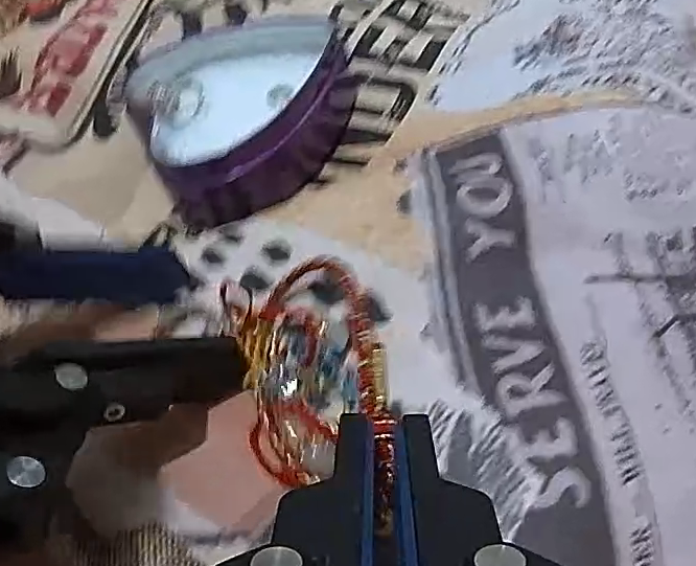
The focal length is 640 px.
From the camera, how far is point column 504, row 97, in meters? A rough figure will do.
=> 0.26
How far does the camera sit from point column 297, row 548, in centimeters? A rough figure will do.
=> 8
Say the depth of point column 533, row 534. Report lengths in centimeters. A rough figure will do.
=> 13
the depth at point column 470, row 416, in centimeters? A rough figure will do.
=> 15
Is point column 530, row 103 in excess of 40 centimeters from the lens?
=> no
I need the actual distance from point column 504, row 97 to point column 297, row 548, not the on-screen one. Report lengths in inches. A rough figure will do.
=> 9
